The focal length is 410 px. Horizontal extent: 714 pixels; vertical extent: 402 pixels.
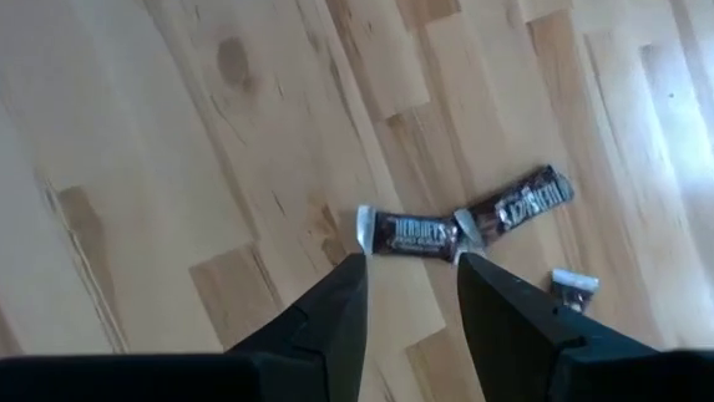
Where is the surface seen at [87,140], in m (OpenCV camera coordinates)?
(-0.145, -0.033, 0.227)

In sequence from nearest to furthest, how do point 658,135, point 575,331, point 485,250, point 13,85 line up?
point 575,331, point 13,85, point 485,250, point 658,135

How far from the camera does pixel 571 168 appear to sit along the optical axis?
288 millimetres

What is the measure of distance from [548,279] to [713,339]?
0.565ft

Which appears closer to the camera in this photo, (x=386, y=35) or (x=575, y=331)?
(x=575, y=331)

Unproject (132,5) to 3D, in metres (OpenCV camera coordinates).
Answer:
(-0.124, -0.108, 0.230)

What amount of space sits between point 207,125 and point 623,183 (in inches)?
11.76

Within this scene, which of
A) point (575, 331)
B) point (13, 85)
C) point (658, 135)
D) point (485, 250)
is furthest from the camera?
point (658, 135)

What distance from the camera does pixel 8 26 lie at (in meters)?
0.219

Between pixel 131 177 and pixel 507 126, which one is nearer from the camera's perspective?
pixel 131 177

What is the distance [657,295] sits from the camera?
30.6 cm

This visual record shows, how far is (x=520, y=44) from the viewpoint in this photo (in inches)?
10.99

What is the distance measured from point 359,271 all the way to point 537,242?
23.1cm

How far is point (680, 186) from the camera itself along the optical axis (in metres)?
0.310

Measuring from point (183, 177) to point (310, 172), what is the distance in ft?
0.236

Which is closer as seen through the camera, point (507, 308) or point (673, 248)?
point (507, 308)

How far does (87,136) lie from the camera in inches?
8.93

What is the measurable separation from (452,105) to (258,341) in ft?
0.780

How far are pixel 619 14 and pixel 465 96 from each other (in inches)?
5.85

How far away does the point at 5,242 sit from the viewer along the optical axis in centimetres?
22.0

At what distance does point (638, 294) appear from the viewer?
30.2cm

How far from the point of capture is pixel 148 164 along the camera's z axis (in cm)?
23.3

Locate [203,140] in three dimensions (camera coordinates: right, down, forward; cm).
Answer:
(-8.8, -3.5, 23.8)
